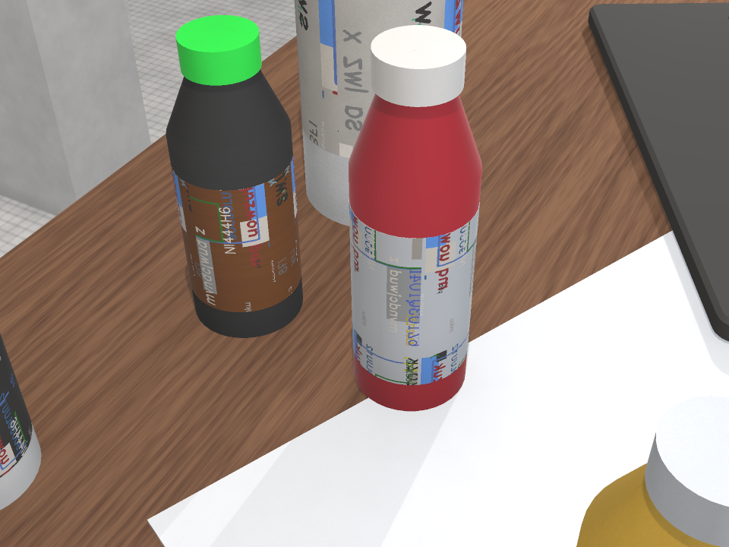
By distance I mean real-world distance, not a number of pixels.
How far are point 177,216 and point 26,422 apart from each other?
0.16 m

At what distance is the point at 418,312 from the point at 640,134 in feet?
0.76

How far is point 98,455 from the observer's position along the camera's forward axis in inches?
14.18

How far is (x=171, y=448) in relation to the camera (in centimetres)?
36.2

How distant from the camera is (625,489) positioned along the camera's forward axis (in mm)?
219

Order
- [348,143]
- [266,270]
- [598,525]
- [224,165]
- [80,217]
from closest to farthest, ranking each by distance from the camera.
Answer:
1. [598,525]
2. [224,165]
3. [266,270]
4. [348,143]
5. [80,217]

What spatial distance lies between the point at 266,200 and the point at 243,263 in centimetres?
3.0

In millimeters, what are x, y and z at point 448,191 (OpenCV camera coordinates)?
(27, -27, 310)

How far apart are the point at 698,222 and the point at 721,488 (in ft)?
0.91

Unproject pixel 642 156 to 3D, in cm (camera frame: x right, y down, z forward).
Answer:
(14.8, -6.2, 50.7)

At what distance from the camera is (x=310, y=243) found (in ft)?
1.50

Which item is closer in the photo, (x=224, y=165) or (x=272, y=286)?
(x=224, y=165)

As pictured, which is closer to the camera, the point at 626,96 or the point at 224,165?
the point at 224,165

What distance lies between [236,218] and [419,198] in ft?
0.29

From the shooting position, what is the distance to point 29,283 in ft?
1.44

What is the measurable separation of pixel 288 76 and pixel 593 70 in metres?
0.19

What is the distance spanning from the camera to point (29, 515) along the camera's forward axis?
34.0 centimetres

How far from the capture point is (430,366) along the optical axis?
14.13 inches

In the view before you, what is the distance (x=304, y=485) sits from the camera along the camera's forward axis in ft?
1.14

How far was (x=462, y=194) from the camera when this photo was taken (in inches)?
12.34

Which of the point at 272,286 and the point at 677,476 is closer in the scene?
the point at 677,476

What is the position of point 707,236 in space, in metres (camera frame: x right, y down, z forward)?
(0.158, -0.017, 0.437)

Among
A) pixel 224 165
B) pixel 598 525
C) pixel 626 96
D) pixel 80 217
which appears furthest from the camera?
pixel 626 96
